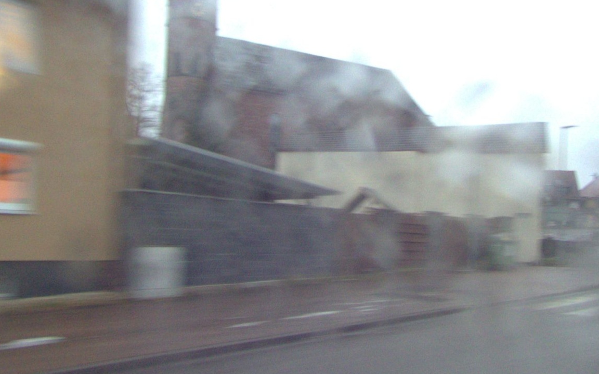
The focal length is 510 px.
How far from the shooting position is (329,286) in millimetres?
11449

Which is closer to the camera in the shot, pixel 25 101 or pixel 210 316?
pixel 210 316

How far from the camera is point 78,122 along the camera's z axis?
33.7ft

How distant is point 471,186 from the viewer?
83.0ft

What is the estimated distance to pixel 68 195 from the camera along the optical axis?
10.1 m

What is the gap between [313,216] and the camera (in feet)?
44.1

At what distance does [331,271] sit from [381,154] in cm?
1459

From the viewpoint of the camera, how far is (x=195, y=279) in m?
11.0

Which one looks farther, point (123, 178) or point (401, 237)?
point (401, 237)

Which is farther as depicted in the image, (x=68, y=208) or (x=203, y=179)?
(x=203, y=179)

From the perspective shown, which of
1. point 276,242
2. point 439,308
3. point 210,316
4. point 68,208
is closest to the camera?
point 210,316

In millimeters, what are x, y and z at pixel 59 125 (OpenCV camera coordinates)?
(-4573, -1097, 10021)

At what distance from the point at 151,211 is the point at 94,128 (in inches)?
76.4

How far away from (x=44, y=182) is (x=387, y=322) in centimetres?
679

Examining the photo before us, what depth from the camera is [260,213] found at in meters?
12.3

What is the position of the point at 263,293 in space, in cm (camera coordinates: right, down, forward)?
(-71, 207, 1025)

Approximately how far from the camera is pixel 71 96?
10.2 m

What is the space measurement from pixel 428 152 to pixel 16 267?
69.1 feet

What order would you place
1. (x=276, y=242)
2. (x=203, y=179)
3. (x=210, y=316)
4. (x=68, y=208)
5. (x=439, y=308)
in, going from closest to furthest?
(x=210, y=316)
(x=439, y=308)
(x=68, y=208)
(x=276, y=242)
(x=203, y=179)

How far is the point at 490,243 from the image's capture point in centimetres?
1837

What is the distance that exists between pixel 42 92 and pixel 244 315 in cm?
566

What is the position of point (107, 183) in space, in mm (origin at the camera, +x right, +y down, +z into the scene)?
(-3903, -62, 10620)

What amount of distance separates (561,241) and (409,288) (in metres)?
15.9
